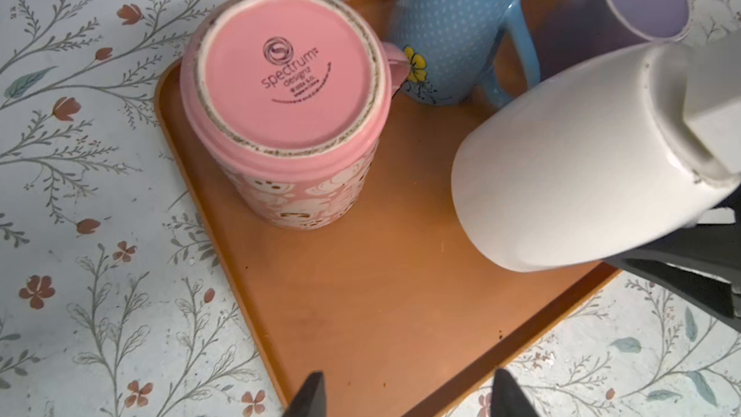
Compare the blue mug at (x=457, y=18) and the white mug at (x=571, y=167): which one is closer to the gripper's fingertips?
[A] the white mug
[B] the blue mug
[A]
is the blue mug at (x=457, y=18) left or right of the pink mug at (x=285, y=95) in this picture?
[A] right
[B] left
[A]
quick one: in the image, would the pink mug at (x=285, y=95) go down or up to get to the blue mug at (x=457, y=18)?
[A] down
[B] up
[B]
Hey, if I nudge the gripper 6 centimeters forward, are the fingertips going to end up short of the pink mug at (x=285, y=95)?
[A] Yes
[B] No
[A]
